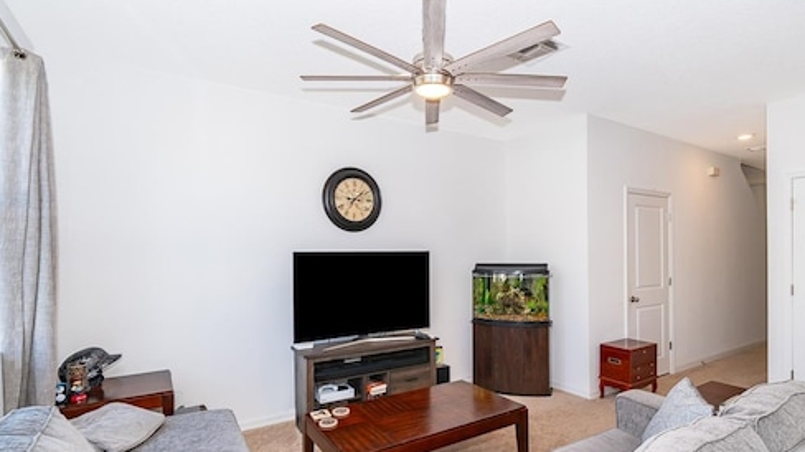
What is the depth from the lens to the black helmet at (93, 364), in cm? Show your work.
Edges: (59, 379), (121, 354)
Physical size parallel to the image plane ≈ 40.5 cm
Size in the image = √((121 - 59)² + (379 - 354)²) = 67 px
Focal length ≈ 440 px
Depth = focal length · physical size / size in the image = 440 · 40.5 / 67 = 266.0 cm
